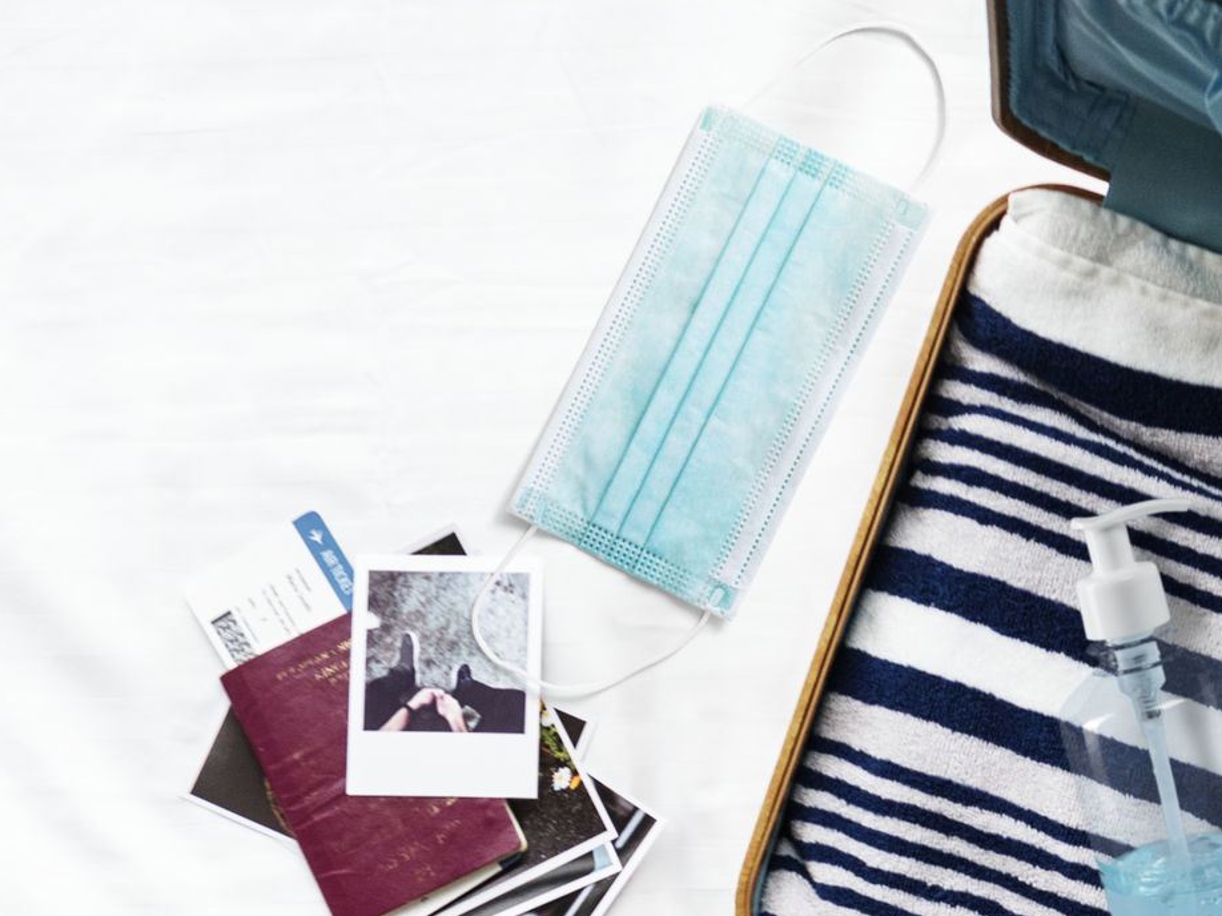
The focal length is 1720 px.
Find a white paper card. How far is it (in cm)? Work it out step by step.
Position in the image: (272, 590)
Edge pixels: (204, 627), (340, 550)
Size in pixels = √((340 - 204)² + (627 - 550)²) = 156 px
Actual size ≈ 6.6 cm
Distance from the camera = focal length · actual size / size in pixels = 1720 · 6.6 / 156 = 72.8 cm
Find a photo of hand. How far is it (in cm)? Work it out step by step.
Position in the image: (439, 702)
Edge pixels: (366, 690), (522, 712)
Size in pixels = √((522 - 366)² + (712 - 690)²) = 158 px
Actual size ≈ 6.6 cm
Distance from the camera = focal length · actual size / size in pixels = 1720 · 6.6 / 158 = 71.8 cm
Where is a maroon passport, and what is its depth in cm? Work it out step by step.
Position in the image: (320, 803)
Edge pixels: (248, 659), (431, 888)
Size in pixels = √((431 - 248)² + (888 - 659)²) = 293 px
Actual size ≈ 12.1 cm
Distance from the camera = focal length · actual size / size in pixels = 1720 · 12.1 / 293 = 71.0 cm
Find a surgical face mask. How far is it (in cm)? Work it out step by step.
Position in the image: (720, 357)
Edge pixels: (551, 695), (884, 31)
Size in pixels = √((884 - 551)² + (695 - 31)²) = 743 px
Actual size ≈ 31.2 cm
Distance from the camera = focal length · actual size / size in pixels = 1720 · 31.2 / 743 = 72.2 cm
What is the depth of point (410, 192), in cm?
73.5
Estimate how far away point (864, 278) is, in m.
0.71
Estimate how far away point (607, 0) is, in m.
0.74
